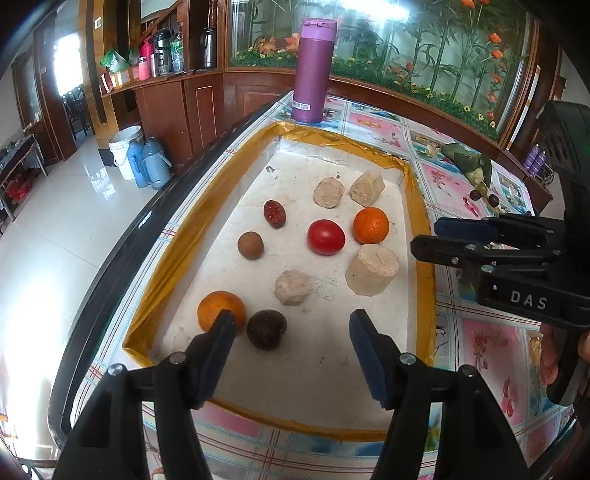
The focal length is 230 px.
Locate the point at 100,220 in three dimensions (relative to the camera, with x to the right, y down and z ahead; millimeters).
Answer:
(-1344, -235, 1158)

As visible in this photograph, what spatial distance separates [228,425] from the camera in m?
0.110

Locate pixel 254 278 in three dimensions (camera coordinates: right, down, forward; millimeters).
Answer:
(-29, 19, 178)

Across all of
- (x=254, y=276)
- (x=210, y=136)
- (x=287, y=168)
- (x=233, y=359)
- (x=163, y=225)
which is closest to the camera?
(x=233, y=359)

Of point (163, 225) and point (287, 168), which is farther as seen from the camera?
point (287, 168)

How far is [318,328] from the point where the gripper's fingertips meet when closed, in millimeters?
40

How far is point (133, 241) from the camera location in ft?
0.612

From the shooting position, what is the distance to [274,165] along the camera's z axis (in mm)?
265

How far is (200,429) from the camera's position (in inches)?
4.12

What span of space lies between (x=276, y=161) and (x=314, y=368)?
23.7 centimetres

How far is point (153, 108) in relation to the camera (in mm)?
1020

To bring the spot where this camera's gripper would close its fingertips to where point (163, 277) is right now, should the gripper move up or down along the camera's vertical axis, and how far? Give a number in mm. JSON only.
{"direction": "up", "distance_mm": 20}

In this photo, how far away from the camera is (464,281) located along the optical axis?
0.649 ft

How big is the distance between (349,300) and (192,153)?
4.910 ft

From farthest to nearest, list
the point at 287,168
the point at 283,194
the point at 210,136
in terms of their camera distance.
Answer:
the point at 210,136 → the point at 287,168 → the point at 283,194

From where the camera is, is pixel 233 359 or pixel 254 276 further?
pixel 254 276

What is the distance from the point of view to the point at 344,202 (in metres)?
0.243

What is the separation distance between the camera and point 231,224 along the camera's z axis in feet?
0.679

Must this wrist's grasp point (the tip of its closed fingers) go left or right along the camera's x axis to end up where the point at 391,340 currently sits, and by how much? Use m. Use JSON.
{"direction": "right", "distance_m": 0.043}

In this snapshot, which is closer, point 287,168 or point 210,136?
point 287,168

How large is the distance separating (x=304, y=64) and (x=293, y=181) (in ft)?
0.828

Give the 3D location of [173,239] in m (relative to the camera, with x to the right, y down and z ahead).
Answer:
(-0.080, -0.010, 0.138)

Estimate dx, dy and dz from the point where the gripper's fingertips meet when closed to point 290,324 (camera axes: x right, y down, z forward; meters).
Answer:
(-0.001, 0.015, 0.029)

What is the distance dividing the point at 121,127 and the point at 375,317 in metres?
2.116

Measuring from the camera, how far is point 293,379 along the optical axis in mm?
136

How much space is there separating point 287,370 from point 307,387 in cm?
1.8

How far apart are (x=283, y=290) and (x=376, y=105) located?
125.8 centimetres
